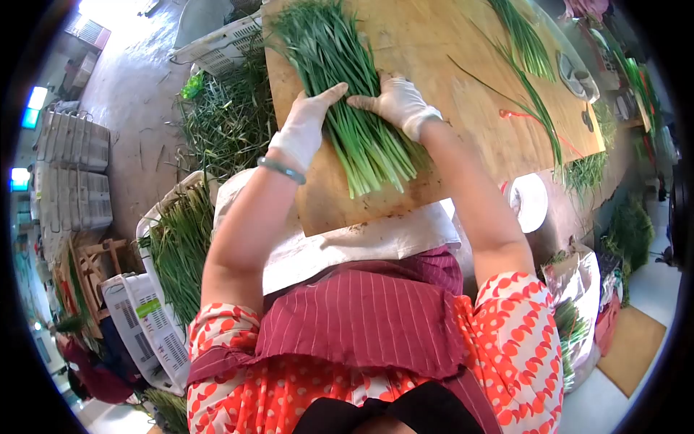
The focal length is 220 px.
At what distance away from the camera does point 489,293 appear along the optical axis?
7.50 inches

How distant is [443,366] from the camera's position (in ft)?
0.447

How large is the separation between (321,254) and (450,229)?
21.9 centimetres

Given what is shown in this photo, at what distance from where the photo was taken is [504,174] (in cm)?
32.9

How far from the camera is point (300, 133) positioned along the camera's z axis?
0.253 meters

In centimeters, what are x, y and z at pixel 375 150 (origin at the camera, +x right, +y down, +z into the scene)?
(3.6, -9.2, 30.2)

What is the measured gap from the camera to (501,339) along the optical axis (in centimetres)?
13.7

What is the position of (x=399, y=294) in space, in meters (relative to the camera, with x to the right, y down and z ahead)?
(0.051, 0.080, 0.214)

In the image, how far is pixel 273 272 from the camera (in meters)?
0.371

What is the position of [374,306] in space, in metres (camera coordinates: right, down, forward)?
(0.024, 0.088, 0.201)

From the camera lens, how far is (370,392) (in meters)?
0.131

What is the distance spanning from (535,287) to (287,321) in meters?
0.239

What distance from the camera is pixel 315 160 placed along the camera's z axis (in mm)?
346

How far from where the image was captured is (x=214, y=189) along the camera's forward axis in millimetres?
513

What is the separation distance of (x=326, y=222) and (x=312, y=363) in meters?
0.223

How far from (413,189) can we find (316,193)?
0.154 metres

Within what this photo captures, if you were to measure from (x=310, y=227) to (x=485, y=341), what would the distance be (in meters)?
0.290
